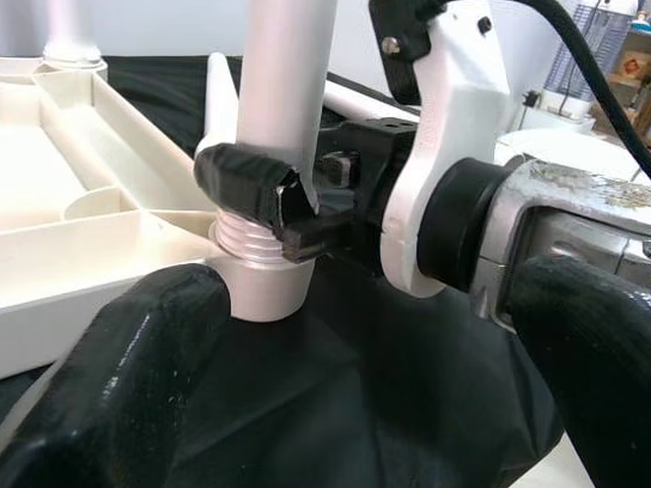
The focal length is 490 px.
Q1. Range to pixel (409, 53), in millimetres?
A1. Roughly 157 millimetres

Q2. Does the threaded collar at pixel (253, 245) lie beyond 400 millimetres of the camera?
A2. Nope

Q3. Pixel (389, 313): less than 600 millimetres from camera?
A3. Yep

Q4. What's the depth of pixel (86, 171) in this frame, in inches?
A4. Roughly 9.8 inches

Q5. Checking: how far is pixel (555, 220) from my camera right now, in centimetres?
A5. Roughly 14.6 centimetres

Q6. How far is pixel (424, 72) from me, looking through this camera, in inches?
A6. Roughly 6.3 inches

